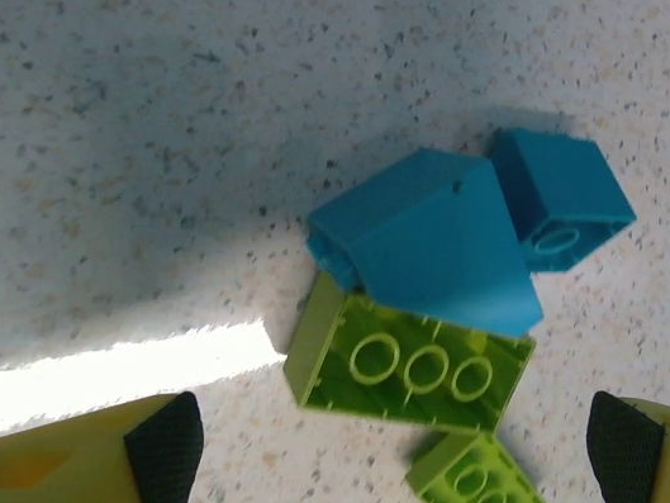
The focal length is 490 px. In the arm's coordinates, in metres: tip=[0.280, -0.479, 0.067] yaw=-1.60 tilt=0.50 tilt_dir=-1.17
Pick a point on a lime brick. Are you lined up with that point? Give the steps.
Lime brick: pixel (414, 369)
Where the gripper would land: (339, 351)
Error right in the picture ≈ 0.021 m
Error up in the picture ≈ -0.012 m
Picture right, in the arm's axes = (cos(yaw), sin(yaw)) = (cos(-1.60), sin(-1.60)) = (-0.029, -1.000)
Picture up, in the arm's axes = (-sin(yaw), cos(yaw)) = (1.000, -0.029)
Move = error right × picture right + error up × picture up = 0.021 × (-0.029, -1.000) + (-0.012) × (1.000, -0.029) = (-0.013, -0.021) m
Target = tip + move = (0.280, -0.479) + (-0.013, -0.021) = (0.267, -0.500) m
Distance to move = √((-0.013)² + (-0.021)²) = 0.025 m
Lined up (within 0.02 m)? 0.025 ≥ 0.02, so no
